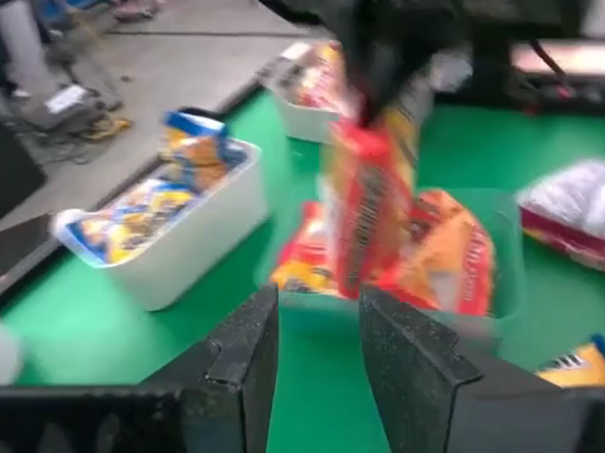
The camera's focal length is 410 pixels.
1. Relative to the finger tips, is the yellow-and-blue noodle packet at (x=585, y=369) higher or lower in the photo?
Lower.
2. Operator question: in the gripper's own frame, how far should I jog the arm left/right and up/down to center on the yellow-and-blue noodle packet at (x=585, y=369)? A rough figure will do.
Right by 7 in / down by 4 in.
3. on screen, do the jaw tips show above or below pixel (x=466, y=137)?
Below.
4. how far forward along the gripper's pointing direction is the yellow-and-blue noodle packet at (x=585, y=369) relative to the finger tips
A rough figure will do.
4 in.
